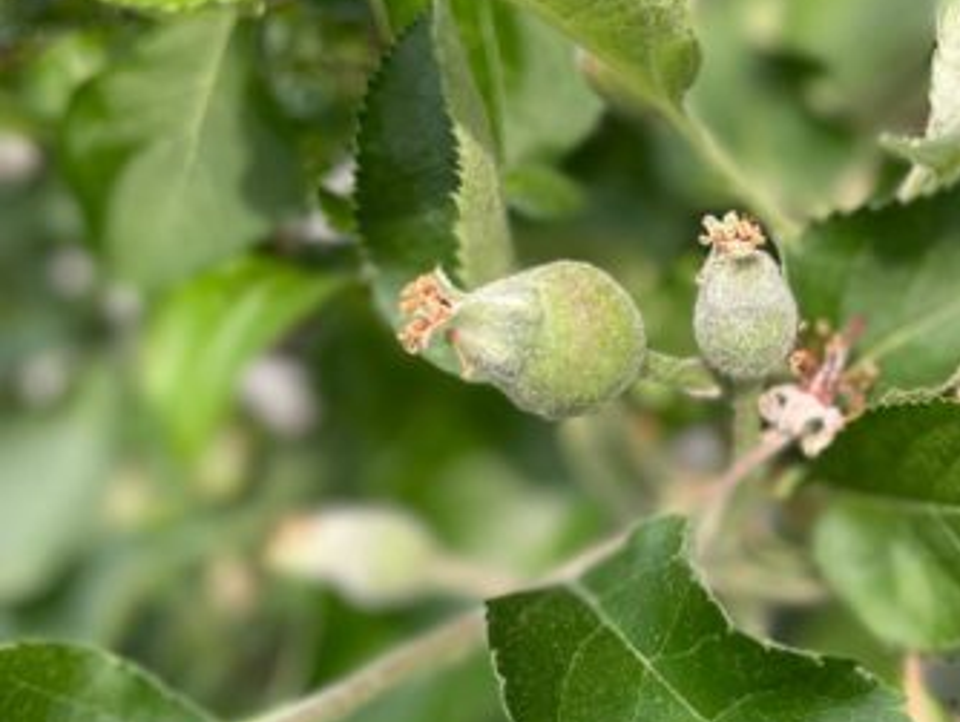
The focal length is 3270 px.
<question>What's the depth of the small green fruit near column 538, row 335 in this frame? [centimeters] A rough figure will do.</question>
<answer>31cm</answer>
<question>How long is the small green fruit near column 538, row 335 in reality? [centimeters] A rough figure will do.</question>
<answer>2cm</answer>
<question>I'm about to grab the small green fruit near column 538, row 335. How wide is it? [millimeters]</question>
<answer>14mm</answer>
